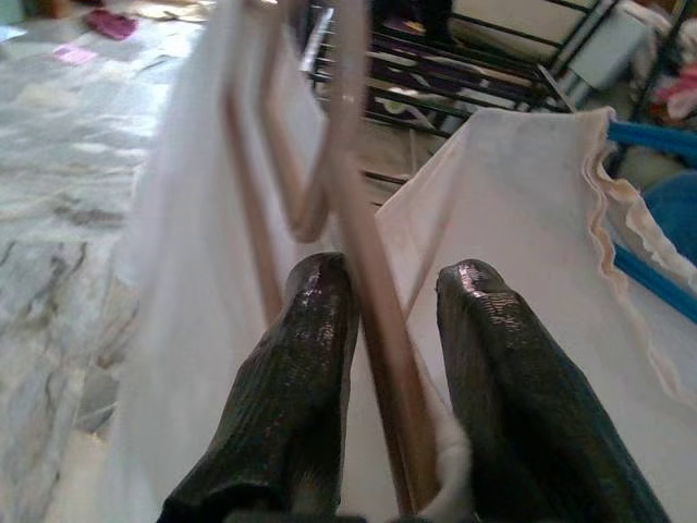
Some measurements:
From where this photo was taken, how far away is pixel 373,291, in centimeters? Just the number.

8.4

in the picture how much farther away pixel 110,300 is than pixel 21,460
Use centimeters. Just the number.

23.0

closer one? pixel 68,241 / pixel 268,348

pixel 268,348

Which would the camera see as farther away: pixel 365,234 or pixel 425,428?

pixel 365,234

Could you work out the distance between pixel 21,460 and pixel 425,428, in centimeters? Just the number.

85.8

distance from pixel 365,234 to pixel 268,348, in centimeters? Just the number.

3.5

Checking: how far is pixel 68,241 from pixel 110,300, in centimeters? Just the number.

20.5

